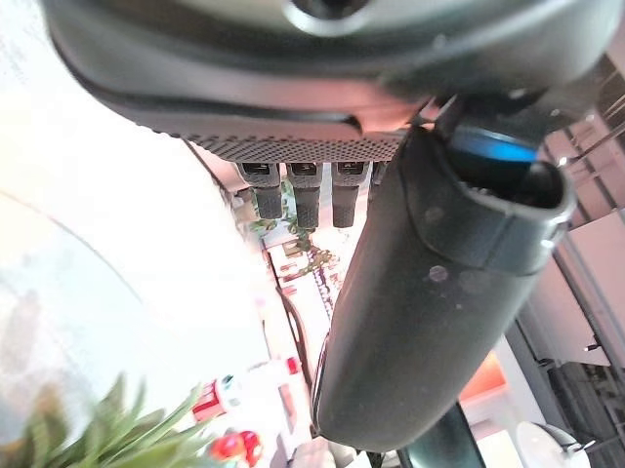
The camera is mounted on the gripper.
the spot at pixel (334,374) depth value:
9.0 cm.
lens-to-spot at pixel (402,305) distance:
6.6 cm.
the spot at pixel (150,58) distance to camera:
4.5 cm.
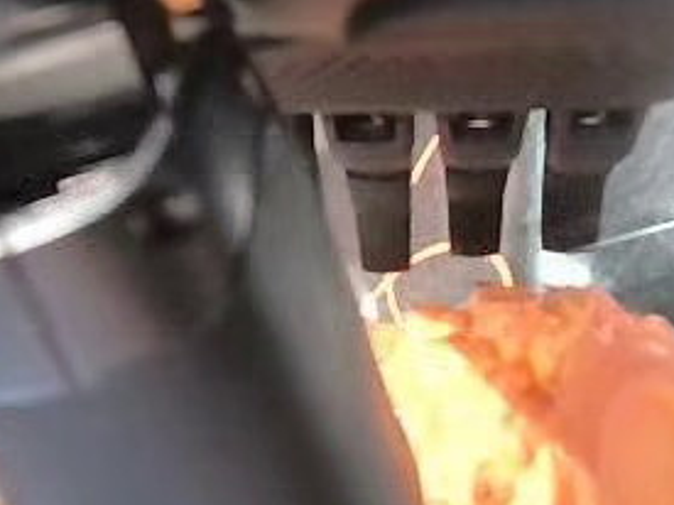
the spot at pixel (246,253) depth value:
6.0 cm.
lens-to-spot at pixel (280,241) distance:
6.3 cm.
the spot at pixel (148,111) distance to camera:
5.7 cm.
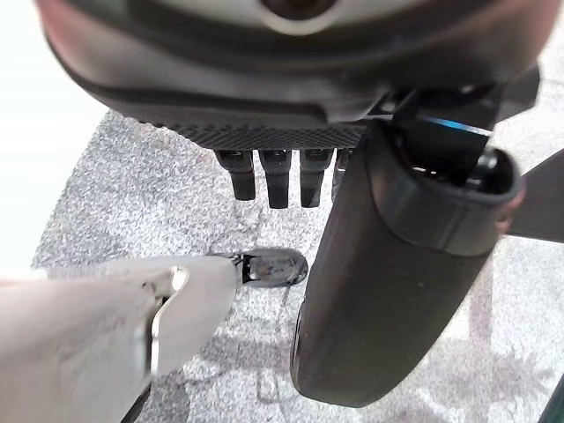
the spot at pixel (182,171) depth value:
49.8 cm.
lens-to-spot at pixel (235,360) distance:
45.6 cm.
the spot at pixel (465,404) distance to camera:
47.3 cm.
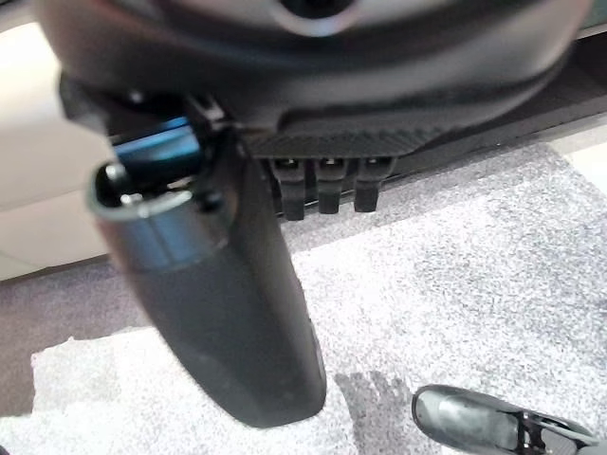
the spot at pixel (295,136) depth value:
6.6 cm.
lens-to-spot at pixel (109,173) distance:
5.9 cm.
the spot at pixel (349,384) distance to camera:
39.5 cm.
